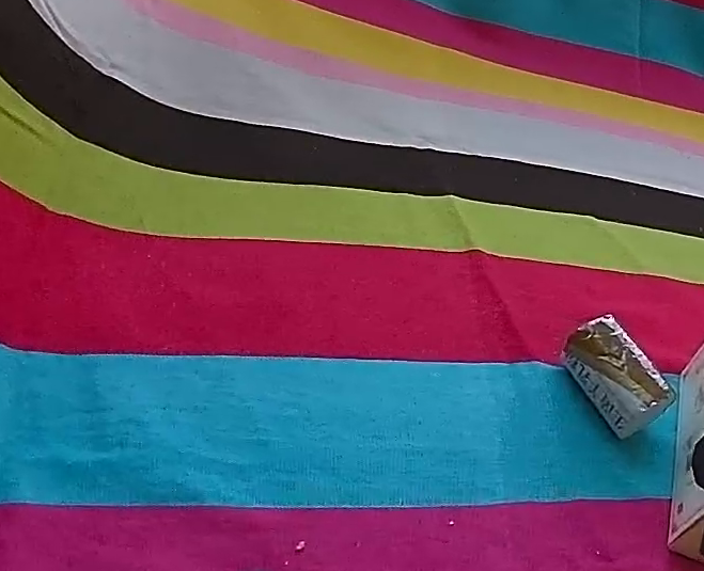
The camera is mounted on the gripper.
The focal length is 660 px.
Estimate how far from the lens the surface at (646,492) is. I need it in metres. 0.234 metres
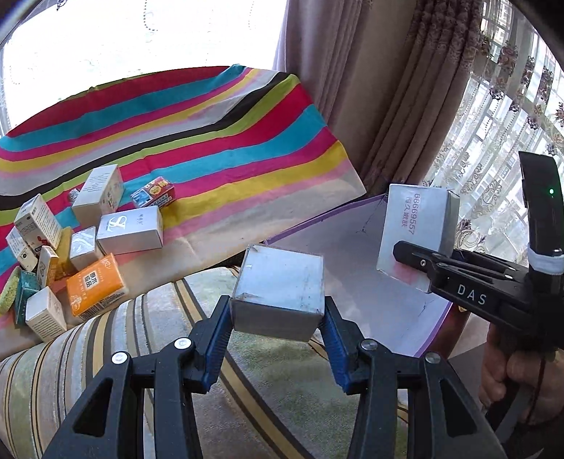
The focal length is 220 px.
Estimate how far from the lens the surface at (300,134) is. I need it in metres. 0.477 metres
